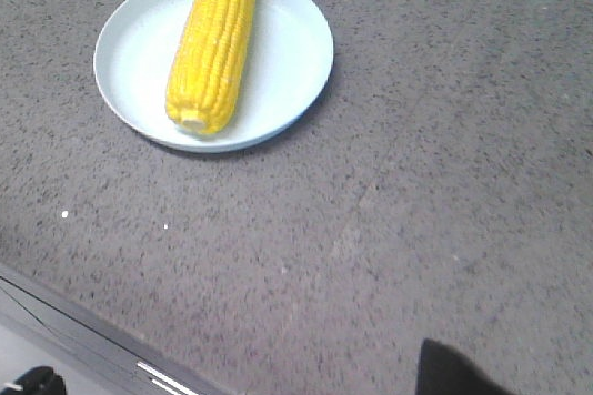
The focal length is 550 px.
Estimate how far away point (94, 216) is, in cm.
38.9
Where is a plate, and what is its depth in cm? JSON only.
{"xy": [290, 56], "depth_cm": 44.0}
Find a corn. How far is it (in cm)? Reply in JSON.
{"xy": [209, 61], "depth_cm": 38.3}
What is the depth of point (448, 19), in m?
0.457
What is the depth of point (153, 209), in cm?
38.9
